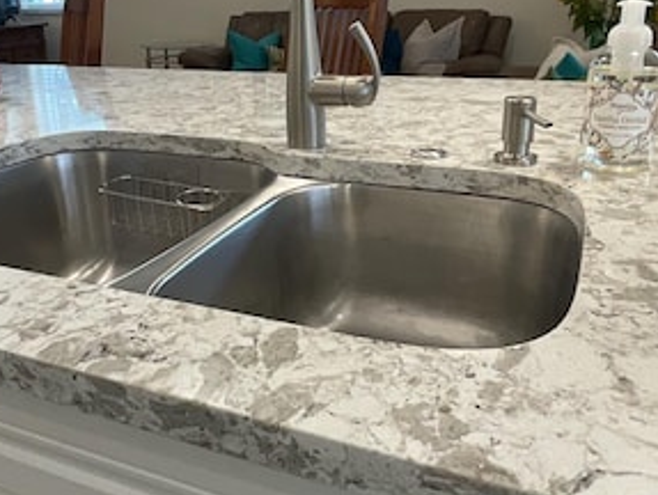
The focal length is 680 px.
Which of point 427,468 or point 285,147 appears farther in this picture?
point 285,147

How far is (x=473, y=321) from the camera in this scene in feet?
3.07

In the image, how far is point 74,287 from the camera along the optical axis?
1.86ft

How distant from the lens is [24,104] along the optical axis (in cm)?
135

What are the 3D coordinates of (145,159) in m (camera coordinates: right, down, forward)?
(-0.31, -0.15, 1.11)

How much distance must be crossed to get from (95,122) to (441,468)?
3.27 ft

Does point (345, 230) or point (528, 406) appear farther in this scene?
point (345, 230)

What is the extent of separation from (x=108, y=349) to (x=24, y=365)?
0.20 feet

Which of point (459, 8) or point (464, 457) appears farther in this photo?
point (459, 8)

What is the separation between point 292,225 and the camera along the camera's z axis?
3.08 feet

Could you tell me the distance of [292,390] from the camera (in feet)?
1.43

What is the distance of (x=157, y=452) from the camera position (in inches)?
18.7

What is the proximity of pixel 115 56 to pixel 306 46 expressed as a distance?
193 inches

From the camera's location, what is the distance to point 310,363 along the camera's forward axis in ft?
1.53

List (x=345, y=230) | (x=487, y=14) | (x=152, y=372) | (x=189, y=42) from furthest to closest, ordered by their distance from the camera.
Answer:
1. (x=189, y=42)
2. (x=487, y=14)
3. (x=345, y=230)
4. (x=152, y=372)

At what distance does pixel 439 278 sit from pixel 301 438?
574 millimetres

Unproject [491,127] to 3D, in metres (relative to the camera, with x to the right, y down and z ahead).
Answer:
(0.25, -0.19, 1.10)

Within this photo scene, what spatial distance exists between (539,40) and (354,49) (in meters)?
2.72

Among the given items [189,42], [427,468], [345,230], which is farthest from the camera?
[189,42]

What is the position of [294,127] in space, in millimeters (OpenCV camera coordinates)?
(-54, -177, 987)

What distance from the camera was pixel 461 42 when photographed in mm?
4206

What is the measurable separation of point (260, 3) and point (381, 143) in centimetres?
418

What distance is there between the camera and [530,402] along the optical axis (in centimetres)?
43
